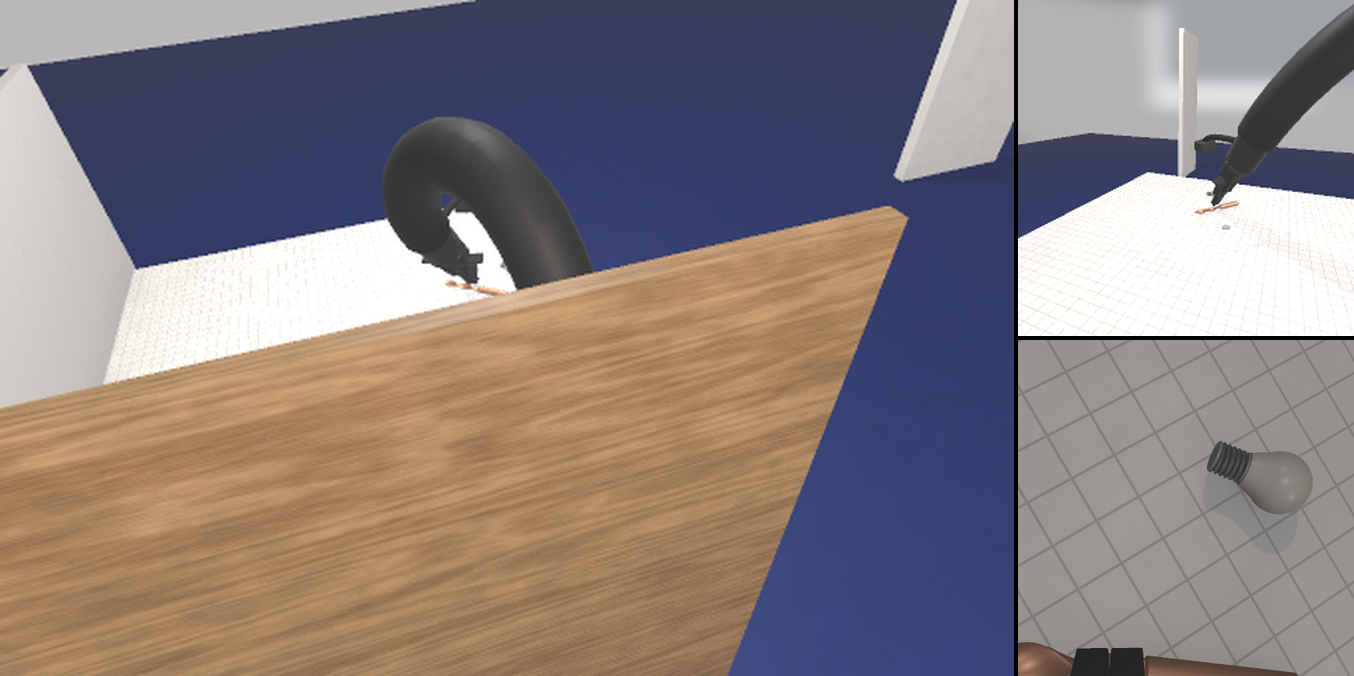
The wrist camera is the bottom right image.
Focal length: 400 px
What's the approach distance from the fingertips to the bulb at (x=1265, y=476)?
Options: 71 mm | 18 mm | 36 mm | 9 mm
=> 36 mm
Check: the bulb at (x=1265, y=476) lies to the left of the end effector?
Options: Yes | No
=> No
